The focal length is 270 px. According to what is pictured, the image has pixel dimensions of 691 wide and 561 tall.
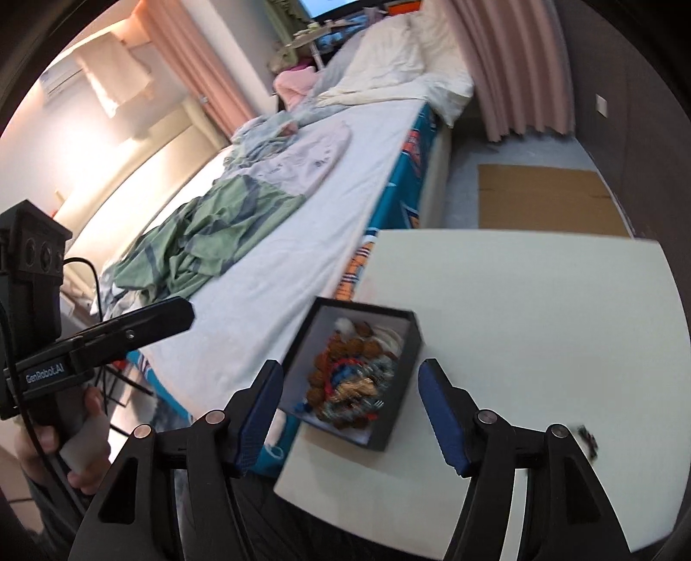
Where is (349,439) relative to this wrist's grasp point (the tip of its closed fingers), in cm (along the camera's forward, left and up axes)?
(4.4, 0.1, -6.6)

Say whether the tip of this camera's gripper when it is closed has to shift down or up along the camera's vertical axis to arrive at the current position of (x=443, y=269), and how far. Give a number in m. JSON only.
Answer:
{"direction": "up", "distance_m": 0.069}

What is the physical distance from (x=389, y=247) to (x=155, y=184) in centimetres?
211.3

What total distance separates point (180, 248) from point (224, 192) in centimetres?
18.2

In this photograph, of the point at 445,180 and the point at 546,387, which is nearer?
the point at 546,387

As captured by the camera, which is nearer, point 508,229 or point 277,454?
point 277,454

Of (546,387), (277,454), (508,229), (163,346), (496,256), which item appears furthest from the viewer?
(508,229)

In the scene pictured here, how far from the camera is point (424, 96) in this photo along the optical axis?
30.06 inches

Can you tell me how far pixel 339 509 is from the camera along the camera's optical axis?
0.182 meters

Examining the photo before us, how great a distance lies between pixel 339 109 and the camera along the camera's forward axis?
3.341ft

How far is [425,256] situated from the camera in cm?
32.0

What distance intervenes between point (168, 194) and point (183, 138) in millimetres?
550

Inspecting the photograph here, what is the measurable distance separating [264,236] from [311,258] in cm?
16.5

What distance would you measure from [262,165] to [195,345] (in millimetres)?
504

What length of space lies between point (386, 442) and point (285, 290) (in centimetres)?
25.6

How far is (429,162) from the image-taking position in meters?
0.771

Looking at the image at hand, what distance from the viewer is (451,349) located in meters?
0.240

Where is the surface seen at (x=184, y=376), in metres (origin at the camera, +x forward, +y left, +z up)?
(0.365, 0.272, -0.131)

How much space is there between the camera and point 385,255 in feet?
1.142

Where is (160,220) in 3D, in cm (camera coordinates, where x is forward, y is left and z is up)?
(138.8, 125.8, 50.8)

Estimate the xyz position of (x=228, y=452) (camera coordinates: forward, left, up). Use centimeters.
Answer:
(6.2, 3.5, -4.5)

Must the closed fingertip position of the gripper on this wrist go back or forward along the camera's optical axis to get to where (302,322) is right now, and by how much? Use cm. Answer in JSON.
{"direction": "forward", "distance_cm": 12.4}

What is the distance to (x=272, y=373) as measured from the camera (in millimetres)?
103

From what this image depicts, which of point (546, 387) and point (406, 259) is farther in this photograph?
point (406, 259)

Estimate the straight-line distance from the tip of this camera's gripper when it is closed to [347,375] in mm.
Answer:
119

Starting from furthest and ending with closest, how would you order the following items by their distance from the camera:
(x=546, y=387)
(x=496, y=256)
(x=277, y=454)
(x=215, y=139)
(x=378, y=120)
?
(x=215, y=139) > (x=378, y=120) > (x=496, y=256) > (x=277, y=454) > (x=546, y=387)

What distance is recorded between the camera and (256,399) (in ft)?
0.281
